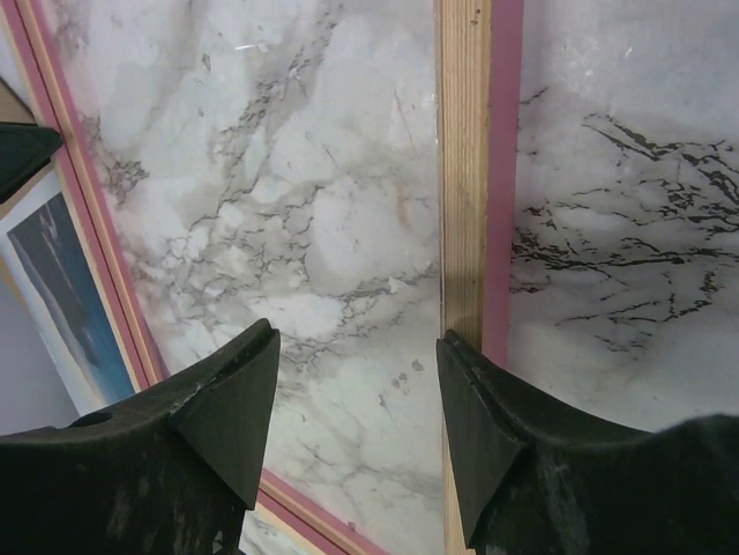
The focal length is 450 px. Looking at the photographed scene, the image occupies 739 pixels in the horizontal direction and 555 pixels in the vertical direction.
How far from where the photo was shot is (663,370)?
13.1cm

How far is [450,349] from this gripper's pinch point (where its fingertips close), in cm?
3.9

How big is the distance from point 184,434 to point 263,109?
0.155 metres

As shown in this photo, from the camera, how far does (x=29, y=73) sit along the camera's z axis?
31.2 cm

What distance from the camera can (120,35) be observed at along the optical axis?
0.791 ft

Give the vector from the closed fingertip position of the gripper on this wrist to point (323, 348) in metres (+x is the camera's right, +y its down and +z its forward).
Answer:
(-0.019, 0.015, 0.084)

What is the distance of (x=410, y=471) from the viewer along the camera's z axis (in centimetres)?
22.7

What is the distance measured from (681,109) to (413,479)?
0.193m

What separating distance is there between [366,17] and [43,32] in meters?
0.268

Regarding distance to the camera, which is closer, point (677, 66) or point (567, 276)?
point (677, 66)

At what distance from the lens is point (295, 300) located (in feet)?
0.762

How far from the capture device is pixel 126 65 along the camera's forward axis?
24.9 centimetres

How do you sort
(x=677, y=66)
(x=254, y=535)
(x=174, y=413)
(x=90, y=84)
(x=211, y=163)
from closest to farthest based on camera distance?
(x=174, y=413), (x=677, y=66), (x=211, y=163), (x=90, y=84), (x=254, y=535)

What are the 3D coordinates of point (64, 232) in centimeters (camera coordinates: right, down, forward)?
(-28.8, -4.4, 41.6)

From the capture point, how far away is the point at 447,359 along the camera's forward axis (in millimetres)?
123

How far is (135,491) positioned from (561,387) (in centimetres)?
13.5

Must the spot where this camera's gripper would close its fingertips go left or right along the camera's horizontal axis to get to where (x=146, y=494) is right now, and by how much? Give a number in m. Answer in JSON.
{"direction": "left", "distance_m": 0.027}

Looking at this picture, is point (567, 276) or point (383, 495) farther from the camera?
point (383, 495)

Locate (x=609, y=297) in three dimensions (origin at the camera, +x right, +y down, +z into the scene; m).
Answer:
(0.070, 0.005, 0.133)

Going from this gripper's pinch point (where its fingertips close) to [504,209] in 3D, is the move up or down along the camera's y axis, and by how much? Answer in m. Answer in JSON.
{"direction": "up", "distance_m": 0.041}

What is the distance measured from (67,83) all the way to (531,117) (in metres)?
0.320

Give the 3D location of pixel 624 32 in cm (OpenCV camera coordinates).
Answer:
(6.0, -5.9, 10.7)

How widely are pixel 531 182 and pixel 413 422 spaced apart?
125 mm

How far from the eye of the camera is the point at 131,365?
39.2cm

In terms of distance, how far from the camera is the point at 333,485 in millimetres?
282

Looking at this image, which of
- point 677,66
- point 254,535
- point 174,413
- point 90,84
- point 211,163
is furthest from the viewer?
point 254,535

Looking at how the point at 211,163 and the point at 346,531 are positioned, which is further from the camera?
the point at 346,531
